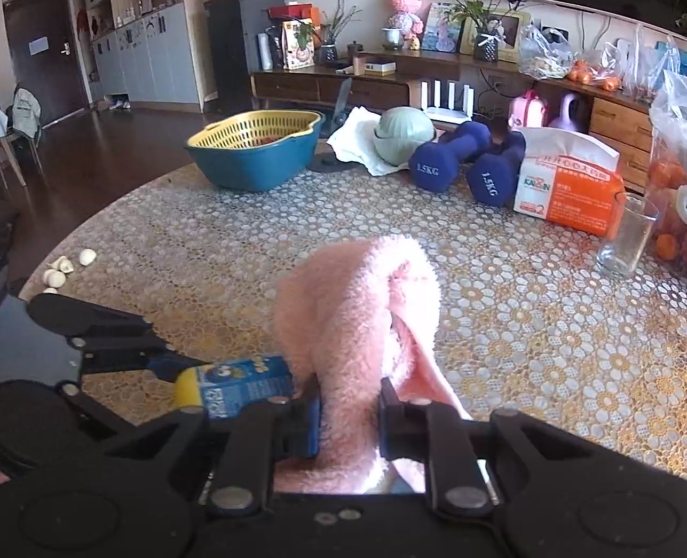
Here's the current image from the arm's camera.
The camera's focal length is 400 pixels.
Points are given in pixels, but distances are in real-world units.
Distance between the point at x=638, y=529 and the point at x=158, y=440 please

0.09 m

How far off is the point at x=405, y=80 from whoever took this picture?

1.75 m

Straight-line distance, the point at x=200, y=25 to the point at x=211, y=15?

0.36 m

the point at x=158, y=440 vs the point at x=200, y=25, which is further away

the point at x=200, y=25

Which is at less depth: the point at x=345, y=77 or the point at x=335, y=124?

the point at x=335, y=124

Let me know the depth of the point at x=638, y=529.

0.04 m

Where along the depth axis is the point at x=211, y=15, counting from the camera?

2.20 m

